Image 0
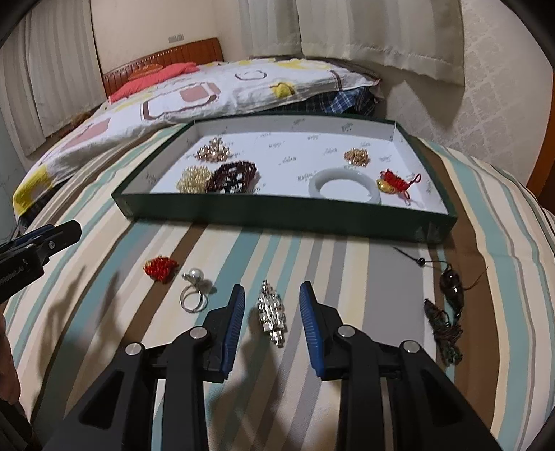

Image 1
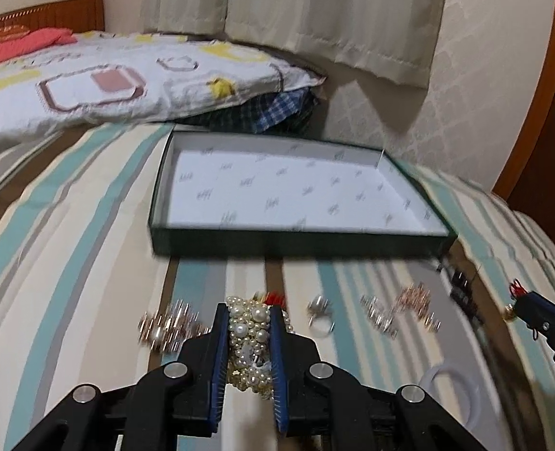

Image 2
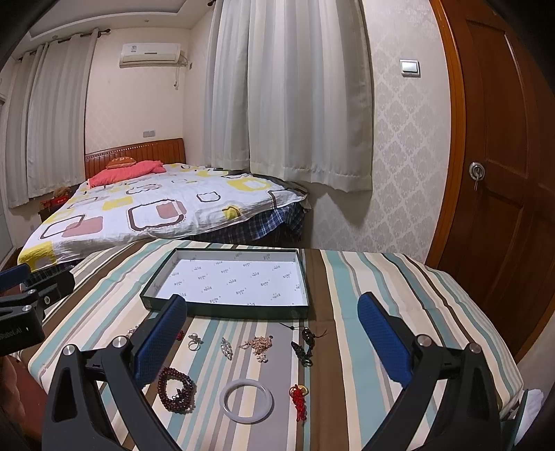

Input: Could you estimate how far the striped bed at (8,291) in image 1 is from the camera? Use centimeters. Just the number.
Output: 16.8
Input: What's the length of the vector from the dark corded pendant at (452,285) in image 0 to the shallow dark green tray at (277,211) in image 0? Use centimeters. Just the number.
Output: 14.5
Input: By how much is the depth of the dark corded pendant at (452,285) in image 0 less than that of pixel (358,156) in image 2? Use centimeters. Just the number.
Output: 69.5
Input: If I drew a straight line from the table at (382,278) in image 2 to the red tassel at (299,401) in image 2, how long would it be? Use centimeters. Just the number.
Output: 37.2
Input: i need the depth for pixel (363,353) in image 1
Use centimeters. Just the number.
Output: 20.8
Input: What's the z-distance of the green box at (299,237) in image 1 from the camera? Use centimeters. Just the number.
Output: 25.7
